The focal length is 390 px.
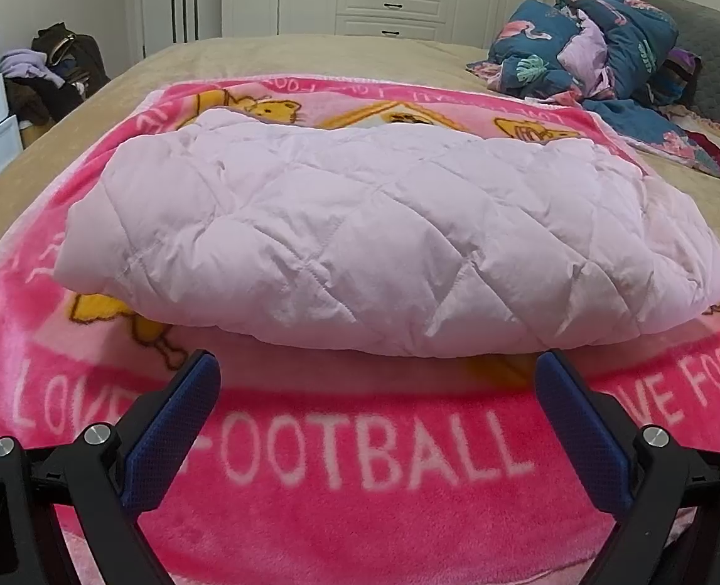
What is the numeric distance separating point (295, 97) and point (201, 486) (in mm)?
693

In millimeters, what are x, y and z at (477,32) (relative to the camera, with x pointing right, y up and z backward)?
(877, 1924, -2323)

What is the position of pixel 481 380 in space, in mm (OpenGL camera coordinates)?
(88, -66, -269)

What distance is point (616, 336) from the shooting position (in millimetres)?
261

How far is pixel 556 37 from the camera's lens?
88.6 centimetres

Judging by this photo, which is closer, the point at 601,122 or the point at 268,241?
the point at 268,241

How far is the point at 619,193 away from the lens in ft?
1.045

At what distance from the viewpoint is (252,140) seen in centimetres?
30.9

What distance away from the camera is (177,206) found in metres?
0.216

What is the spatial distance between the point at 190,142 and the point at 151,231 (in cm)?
13.7

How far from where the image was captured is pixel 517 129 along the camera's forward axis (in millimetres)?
672

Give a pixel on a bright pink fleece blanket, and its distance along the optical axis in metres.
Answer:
(376, 515), 0.198 metres

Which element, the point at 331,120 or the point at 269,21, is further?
the point at 269,21

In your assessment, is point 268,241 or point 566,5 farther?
point 566,5

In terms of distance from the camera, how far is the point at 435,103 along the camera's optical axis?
0.724 metres

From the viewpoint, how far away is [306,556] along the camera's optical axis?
17.7cm

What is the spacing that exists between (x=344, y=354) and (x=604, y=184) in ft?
0.975

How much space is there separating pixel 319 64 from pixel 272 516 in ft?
3.731
